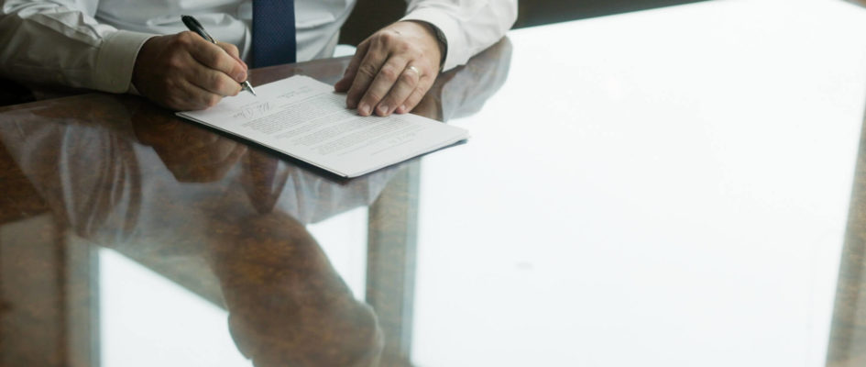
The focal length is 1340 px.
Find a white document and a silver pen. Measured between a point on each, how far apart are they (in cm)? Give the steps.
White document: at (325, 128), depth ≈ 150.7 cm
Silver pen: at (205, 36), depth ≈ 160.0 cm
Offset across the image ≈ 18.9 cm
Depth offset = 160.0 − 150.7 = 9.3 cm
Straight-line distance = √(offset across the image² + depth offset²) = √(18.9² + 9.3²) = 21.1 cm
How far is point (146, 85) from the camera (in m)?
1.568
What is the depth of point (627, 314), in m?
1.175
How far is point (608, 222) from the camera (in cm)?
131.3
